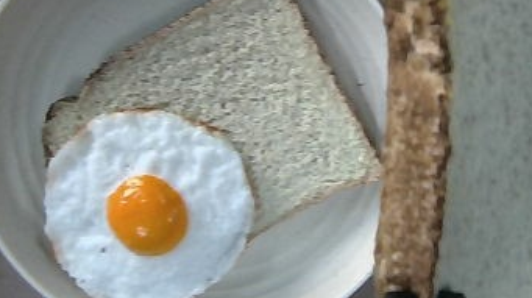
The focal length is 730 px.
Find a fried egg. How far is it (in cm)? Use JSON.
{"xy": [150, 206], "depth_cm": 31.2}
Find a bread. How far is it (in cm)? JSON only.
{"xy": [514, 27], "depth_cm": 16.2}
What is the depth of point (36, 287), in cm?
31.8
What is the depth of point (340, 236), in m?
0.348
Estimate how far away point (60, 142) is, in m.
0.320
